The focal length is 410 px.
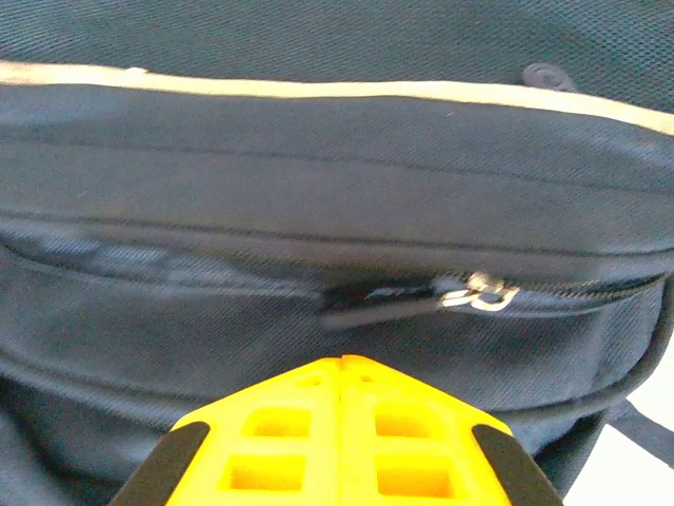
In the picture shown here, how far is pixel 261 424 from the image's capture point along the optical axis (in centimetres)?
7.1

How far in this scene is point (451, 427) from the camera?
0.063 meters

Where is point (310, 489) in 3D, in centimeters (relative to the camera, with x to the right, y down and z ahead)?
(-0.3, 2.9, 5.0)

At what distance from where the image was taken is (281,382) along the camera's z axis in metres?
0.078

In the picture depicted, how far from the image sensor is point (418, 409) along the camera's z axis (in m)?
0.070

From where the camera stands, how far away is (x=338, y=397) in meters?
0.072

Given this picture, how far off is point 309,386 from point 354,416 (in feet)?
0.048

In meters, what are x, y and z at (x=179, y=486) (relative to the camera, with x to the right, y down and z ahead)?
(-0.019, 0.029, 0.050)

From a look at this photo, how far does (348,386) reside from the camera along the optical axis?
0.250 ft

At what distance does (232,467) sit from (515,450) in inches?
1.58

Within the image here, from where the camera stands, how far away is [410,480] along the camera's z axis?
0.060 m

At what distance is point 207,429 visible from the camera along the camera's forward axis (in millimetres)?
63

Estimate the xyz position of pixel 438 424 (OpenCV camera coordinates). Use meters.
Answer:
(0.016, 0.028, 0.066)

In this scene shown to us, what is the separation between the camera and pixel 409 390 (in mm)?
74
